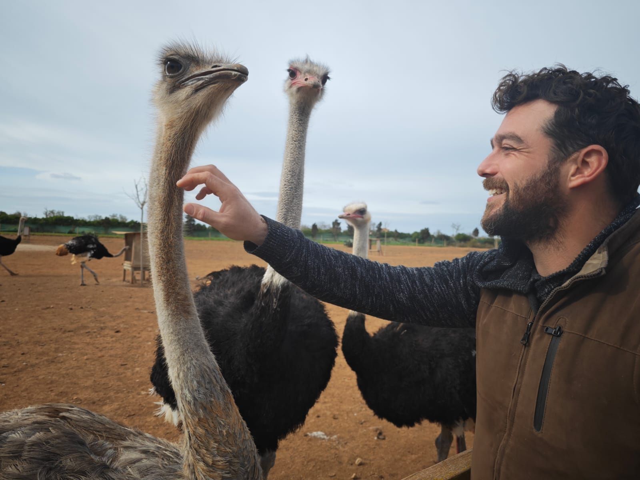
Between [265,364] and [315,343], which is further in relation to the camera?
[315,343]

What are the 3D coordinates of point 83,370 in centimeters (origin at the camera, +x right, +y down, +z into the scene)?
(-244, 134, 443)

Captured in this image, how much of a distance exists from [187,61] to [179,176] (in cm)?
48

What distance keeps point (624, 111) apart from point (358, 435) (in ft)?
10.5

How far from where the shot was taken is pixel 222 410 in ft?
4.80

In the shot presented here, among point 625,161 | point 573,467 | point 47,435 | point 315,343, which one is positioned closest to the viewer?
point 573,467

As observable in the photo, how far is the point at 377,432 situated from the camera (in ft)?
12.3

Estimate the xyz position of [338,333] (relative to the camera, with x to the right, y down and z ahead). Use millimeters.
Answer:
(280, 1404, 6469)

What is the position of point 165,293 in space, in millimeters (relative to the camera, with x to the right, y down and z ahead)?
(-549, 188, 1523)

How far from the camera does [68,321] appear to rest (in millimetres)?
6230

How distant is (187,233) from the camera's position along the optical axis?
1.79 metres

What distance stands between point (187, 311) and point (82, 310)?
6474mm

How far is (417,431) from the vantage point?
155 inches

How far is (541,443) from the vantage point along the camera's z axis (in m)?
1.11

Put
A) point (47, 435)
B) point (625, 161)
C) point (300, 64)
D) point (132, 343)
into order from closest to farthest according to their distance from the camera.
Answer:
point (625, 161)
point (47, 435)
point (300, 64)
point (132, 343)

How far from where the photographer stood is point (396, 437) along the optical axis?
3748mm

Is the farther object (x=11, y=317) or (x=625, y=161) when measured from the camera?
(x=11, y=317)

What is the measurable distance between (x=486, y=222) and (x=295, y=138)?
1.86 meters

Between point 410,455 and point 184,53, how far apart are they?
3.28 meters

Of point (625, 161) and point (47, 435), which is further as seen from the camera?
point (47, 435)

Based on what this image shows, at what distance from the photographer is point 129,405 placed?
12.3ft

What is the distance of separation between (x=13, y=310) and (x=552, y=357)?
759 centimetres

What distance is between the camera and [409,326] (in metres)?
3.37
